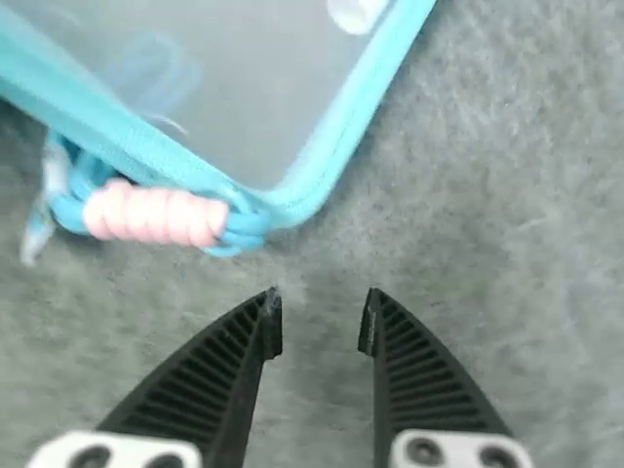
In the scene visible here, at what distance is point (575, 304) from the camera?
7.85 inches

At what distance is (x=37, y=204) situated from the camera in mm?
149

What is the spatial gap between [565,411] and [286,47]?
0.640 ft

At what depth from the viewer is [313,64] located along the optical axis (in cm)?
17.6

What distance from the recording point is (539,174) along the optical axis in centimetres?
20.0

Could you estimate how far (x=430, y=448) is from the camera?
0.074 meters

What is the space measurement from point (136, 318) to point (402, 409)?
10.6 cm

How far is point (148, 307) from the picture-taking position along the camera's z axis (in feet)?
0.511

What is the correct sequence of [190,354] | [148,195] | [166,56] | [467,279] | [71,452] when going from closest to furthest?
[71,452] → [190,354] → [148,195] → [166,56] → [467,279]

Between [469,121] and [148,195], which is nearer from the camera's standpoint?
[148,195]

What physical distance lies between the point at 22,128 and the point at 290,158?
0.300 ft

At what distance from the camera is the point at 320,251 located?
0.564 ft

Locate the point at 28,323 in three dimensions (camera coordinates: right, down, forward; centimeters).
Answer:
(-9.7, 3.0, 14.7)

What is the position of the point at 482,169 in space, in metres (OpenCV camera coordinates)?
(0.070, -0.028, 0.192)

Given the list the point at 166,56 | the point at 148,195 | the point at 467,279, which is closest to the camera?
the point at 148,195

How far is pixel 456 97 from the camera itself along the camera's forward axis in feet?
0.628

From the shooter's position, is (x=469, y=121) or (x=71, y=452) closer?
(x=71, y=452)

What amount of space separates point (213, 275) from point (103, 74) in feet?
0.265

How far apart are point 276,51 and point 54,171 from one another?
0.091 metres

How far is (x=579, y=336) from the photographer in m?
0.198

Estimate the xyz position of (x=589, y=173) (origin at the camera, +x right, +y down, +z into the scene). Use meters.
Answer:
(0.125, -0.029, 0.207)

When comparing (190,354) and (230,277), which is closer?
(190,354)

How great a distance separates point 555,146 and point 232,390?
0.182 meters
